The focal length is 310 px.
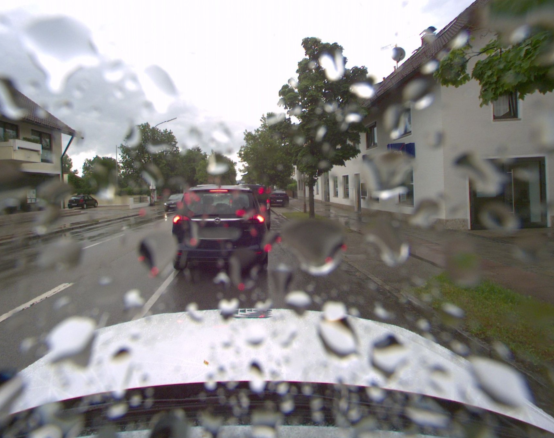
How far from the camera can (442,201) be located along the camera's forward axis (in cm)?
1129

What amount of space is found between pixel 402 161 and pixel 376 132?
124 inches

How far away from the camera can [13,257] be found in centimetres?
730

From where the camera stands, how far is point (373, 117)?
1666 cm

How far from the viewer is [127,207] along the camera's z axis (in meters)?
31.4

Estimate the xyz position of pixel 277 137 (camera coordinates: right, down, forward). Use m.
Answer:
(-0.07, -4.10, 15.67)

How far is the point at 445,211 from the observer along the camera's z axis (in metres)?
11.2

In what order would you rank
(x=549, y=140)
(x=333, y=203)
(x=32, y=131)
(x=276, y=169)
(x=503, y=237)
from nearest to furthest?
1. (x=503, y=237)
2. (x=549, y=140)
3. (x=32, y=131)
4. (x=333, y=203)
5. (x=276, y=169)

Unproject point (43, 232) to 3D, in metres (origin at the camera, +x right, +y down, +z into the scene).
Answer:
(-9.72, 0.56, 12.10)

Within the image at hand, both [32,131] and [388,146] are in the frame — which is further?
[32,131]

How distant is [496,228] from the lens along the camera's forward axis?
11.4 metres

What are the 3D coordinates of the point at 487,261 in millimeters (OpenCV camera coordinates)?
(4107, 775, 6855)

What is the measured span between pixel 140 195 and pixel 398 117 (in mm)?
29316

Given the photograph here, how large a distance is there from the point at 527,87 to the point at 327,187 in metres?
26.4

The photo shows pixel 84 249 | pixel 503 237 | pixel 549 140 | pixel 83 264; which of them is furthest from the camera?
pixel 549 140

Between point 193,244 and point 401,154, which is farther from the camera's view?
point 401,154

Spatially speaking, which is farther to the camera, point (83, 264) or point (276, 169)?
point (276, 169)

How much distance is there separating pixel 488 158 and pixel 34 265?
44.2 ft

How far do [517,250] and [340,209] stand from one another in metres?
15.5

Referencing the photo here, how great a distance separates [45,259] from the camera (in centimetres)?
700

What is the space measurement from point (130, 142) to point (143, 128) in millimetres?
2570

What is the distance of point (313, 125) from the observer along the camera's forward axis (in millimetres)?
12891

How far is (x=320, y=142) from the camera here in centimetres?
1396
